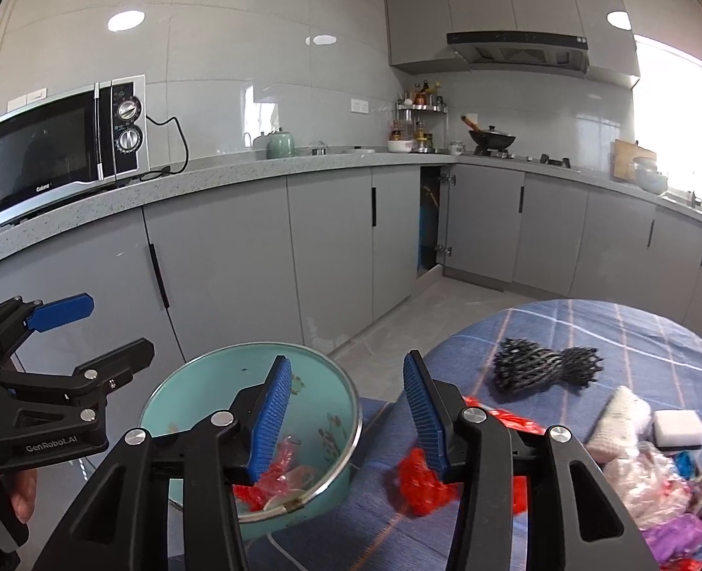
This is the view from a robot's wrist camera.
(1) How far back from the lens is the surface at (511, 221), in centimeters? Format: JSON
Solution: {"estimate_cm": 150.3}
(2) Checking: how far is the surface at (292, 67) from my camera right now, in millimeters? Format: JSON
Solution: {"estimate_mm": 1223}
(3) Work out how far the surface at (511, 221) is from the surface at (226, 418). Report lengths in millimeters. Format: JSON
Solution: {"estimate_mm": 1751}
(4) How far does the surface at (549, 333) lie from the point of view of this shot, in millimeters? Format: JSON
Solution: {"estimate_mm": 301}
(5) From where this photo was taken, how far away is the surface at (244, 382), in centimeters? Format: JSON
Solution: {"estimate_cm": 34.6}
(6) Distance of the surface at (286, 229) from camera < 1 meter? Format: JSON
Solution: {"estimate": true}
